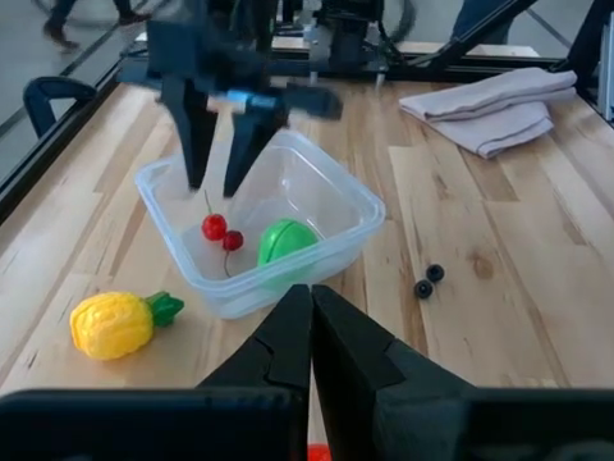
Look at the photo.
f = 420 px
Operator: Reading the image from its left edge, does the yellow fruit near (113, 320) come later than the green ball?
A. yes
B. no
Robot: B
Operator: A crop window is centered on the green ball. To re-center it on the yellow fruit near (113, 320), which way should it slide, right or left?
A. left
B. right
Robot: A
